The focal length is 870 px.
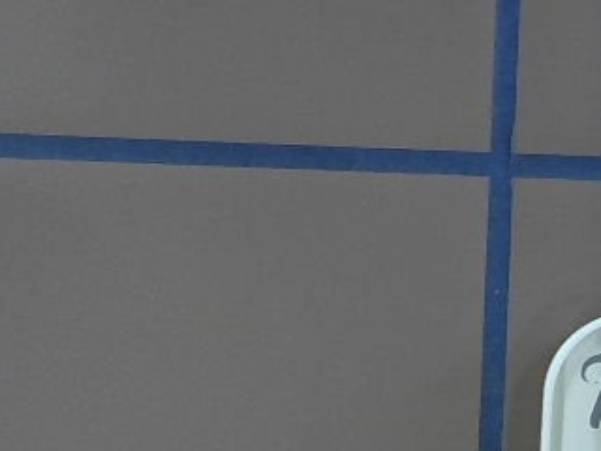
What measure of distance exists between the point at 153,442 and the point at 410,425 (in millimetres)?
105

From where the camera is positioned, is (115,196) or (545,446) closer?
(545,446)

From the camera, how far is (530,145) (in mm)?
359

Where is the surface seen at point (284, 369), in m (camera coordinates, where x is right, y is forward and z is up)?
(-0.007, 0.355, -0.059)

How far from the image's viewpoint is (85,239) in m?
0.361

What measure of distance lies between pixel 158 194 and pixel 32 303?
67mm

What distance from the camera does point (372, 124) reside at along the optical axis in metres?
0.361

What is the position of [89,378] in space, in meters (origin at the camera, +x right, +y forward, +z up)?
(-0.086, 0.357, -0.062)

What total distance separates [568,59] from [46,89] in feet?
0.701

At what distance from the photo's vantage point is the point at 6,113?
36.5cm

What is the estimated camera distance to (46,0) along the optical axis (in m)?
0.368

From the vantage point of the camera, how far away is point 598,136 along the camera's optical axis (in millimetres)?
358

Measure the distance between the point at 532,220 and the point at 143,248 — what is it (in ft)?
0.524

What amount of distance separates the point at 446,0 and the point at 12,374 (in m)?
0.234

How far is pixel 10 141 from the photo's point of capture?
364 mm

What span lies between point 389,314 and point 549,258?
0.070 metres

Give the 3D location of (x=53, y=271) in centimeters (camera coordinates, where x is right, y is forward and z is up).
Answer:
(-10.0, 36.0, -1.9)

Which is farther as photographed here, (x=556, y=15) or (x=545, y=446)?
(x=556, y=15)

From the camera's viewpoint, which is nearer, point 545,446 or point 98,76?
point 545,446

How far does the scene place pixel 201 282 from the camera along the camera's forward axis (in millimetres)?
358

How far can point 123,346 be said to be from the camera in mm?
357
